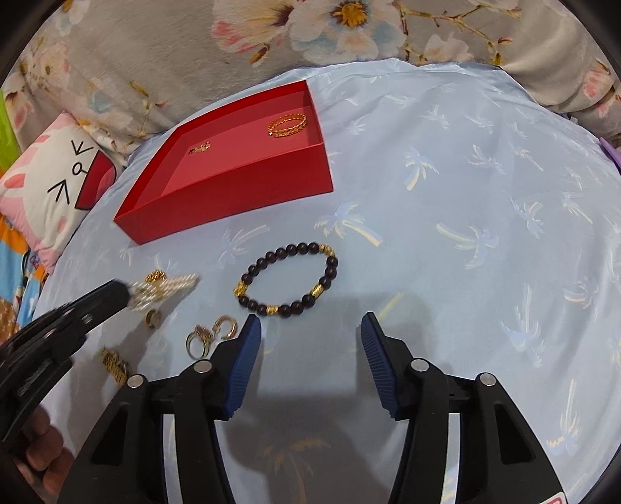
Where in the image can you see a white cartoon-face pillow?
[50, 182]

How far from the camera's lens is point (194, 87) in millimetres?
382

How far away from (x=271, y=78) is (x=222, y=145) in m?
0.228

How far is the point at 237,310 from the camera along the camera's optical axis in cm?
15.9

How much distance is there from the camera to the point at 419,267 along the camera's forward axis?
14.6cm

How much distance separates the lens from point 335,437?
10.1cm

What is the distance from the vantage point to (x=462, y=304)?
0.124 meters

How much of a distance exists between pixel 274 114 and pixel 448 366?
0.407 m

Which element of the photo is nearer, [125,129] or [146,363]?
[146,363]

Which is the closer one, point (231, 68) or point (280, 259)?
point (280, 259)

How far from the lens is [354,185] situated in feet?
0.671

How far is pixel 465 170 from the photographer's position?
187 mm

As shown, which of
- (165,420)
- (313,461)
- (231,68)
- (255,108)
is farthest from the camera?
(231,68)

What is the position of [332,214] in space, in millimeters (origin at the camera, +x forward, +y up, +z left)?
(190, 37, -17)

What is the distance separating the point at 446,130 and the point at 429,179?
9.8cm

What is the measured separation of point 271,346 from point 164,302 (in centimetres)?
11.1

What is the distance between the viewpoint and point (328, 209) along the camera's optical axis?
195 mm

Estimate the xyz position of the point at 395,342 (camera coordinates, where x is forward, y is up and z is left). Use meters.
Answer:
(0.089, -0.033, -0.034)

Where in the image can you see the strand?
(164, 289)
